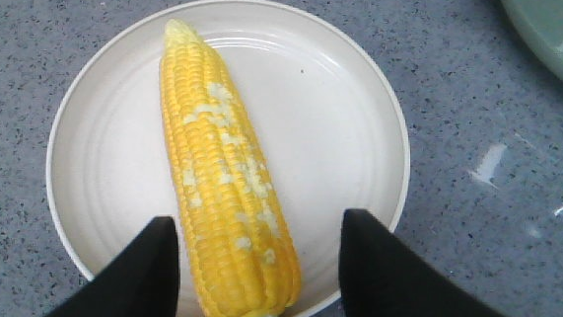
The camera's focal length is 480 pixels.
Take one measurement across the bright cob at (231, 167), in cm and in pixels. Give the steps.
Real span ≈ 4.4 cm
Endpoints: (175, 182), (264, 159)
Span in the image = sqrt((264 - 175)^2 + (182 - 159)^2) = 92 px
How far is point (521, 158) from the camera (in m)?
0.28
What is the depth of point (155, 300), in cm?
9.1
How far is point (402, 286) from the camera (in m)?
0.08
